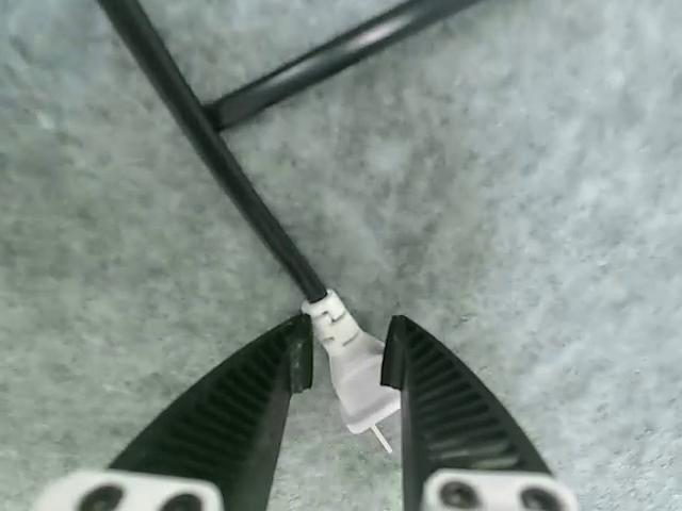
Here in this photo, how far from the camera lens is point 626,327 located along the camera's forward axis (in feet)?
0.528

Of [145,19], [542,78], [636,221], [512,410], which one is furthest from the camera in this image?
[512,410]

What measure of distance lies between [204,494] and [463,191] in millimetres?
83

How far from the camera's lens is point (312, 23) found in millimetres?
88

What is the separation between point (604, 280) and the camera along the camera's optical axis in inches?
5.73

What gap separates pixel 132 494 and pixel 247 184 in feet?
0.195

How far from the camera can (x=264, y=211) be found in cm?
10.5

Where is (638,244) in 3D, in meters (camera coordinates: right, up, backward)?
(0.083, 0.003, -0.140)

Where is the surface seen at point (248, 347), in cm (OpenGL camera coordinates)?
(-2.3, -2.1, -10.9)

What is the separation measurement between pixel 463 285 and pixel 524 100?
2.02 inches

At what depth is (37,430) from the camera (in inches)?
5.05

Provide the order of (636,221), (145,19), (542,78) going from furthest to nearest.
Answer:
1. (636,221)
2. (542,78)
3. (145,19)

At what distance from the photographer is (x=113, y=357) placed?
120mm

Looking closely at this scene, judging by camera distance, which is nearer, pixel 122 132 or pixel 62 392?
pixel 122 132

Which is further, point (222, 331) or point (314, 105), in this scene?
point (222, 331)

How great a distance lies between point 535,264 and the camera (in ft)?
0.444

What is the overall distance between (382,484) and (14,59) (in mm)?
172

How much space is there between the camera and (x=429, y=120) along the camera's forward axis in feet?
0.340

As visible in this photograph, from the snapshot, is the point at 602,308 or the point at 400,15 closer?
the point at 400,15

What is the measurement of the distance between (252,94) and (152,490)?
6.9 cm

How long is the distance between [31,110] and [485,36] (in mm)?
86

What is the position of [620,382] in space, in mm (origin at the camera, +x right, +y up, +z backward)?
(100, -47, -180)

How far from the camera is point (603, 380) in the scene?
6.93 inches
